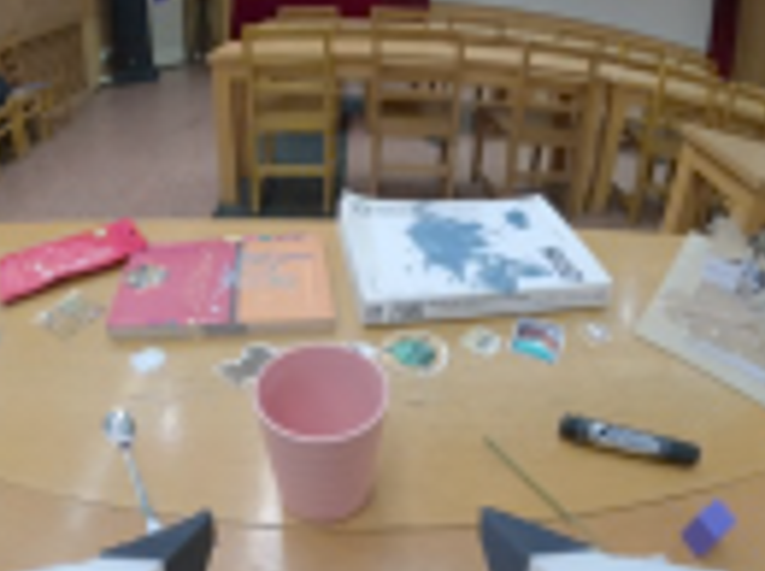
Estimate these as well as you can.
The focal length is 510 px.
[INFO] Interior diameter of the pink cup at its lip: 7.3 centimeters
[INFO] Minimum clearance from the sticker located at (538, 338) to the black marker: 9.4 centimeters
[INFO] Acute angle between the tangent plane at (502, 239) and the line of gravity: 89 degrees
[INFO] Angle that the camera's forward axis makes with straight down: 56 degrees
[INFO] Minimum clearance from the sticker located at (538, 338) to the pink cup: 19.3 centimeters
